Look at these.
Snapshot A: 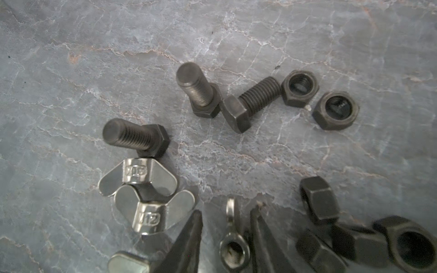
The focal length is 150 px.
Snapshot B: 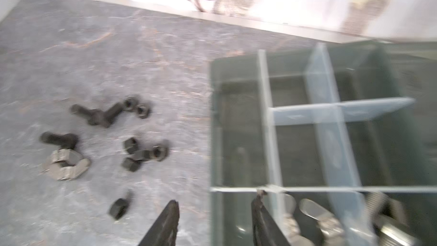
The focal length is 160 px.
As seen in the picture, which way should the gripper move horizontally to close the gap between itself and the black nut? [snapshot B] Left
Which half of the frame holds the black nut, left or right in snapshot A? Right
